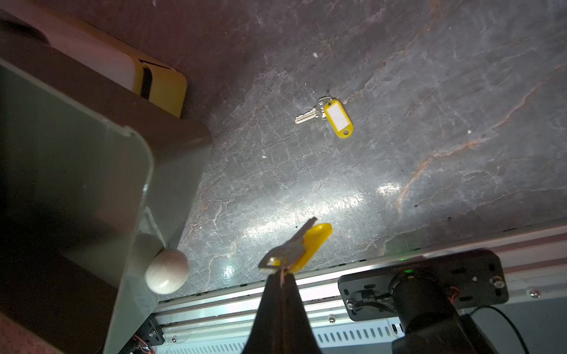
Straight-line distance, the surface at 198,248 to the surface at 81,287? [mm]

about 174mm

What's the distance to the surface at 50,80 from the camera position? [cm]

about 10.1cm

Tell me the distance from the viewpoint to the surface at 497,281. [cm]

about 24.6cm

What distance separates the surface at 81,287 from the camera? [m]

about 0.196m

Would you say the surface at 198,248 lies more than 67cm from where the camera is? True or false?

false

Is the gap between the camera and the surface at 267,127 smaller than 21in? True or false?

true

